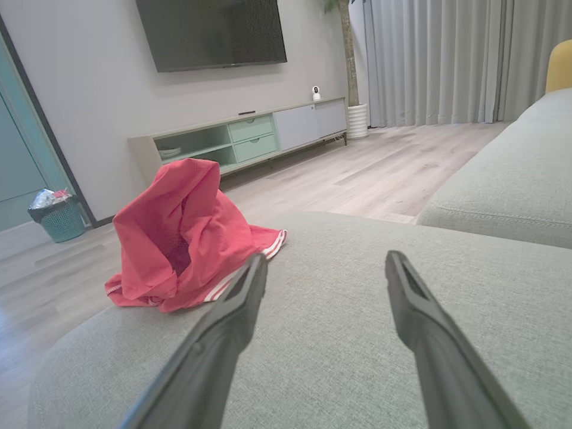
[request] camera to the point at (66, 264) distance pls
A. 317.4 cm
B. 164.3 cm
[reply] B.
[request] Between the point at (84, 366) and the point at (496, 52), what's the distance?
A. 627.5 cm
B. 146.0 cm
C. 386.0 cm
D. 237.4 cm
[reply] C.
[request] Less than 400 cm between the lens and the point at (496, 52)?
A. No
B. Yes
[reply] B.
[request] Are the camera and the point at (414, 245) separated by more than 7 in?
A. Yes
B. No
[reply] A.
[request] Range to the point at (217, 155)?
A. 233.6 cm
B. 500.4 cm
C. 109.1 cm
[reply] A.
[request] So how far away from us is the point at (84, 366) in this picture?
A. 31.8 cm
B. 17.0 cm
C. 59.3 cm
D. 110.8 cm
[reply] A.
